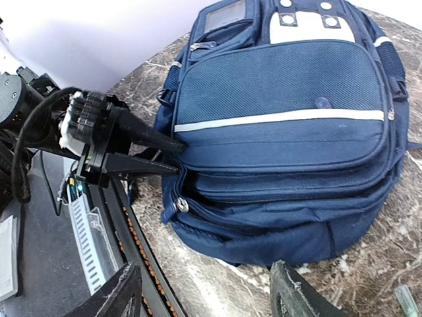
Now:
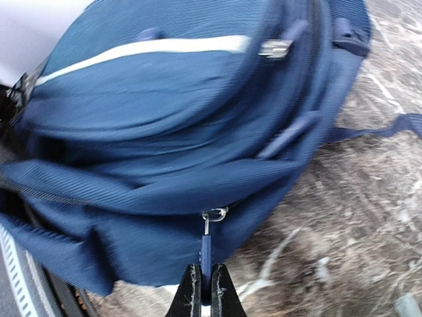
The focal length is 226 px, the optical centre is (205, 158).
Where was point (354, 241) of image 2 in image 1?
[365, 244]
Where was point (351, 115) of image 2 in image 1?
hidden
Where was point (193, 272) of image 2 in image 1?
on the gripper
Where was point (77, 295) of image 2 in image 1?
[157, 283]
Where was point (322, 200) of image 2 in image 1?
hidden
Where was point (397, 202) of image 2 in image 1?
[398, 220]
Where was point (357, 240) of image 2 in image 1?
[367, 244]
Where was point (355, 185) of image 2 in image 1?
hidden
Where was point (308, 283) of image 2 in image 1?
[333, 271]
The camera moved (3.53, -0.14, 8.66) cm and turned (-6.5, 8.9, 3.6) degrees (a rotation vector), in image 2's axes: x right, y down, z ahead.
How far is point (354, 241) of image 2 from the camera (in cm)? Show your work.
Match in image 1: (365, 244)
Lens distortion: too large to triangulate
Depth by eye: about 13.1 cm
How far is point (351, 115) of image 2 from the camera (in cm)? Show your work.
Match in image 1: hidden, so can't triangulate
Depth by eye: about 17.0 cm
